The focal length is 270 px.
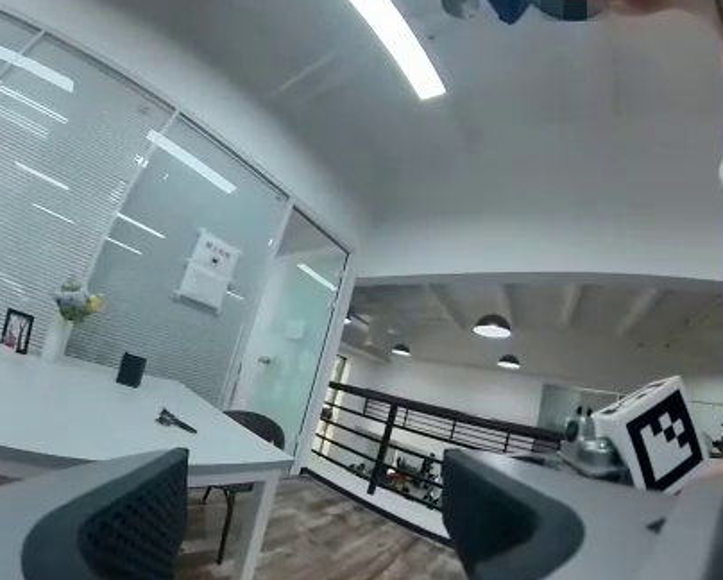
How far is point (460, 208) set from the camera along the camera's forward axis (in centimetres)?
268.8

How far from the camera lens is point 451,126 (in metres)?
2.46

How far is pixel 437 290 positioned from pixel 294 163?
3769mm

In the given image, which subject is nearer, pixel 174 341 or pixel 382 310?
pixel 174 341

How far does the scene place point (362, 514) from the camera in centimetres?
173.1

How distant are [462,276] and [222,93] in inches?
97.25

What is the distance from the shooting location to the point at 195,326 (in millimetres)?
1516

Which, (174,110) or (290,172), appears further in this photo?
(290,172)

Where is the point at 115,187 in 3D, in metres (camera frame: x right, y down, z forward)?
(-1.328, -0.631, 1.110)

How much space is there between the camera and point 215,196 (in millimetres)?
1654

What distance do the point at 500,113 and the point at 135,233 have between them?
3021mm

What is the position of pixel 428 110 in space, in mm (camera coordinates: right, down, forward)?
(660, -1678, 2352)

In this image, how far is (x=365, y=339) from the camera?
5.96 meters

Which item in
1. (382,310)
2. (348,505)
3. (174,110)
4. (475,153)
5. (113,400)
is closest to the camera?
(113,400)

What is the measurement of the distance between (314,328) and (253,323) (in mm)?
711

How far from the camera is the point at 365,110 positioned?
2.44 metres

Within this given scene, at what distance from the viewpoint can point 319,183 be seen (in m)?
2.50

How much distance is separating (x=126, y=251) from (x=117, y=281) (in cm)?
18.1

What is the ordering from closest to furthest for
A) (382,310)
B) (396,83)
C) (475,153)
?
(396,83) < (475,153) < (382,310)

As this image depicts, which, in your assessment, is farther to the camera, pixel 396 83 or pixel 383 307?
pixel 383 307

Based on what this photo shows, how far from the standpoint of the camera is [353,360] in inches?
226.75

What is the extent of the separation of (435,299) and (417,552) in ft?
15.30

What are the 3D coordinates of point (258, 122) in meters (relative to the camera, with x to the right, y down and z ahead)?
(-0.778, -1.382, 1.943)
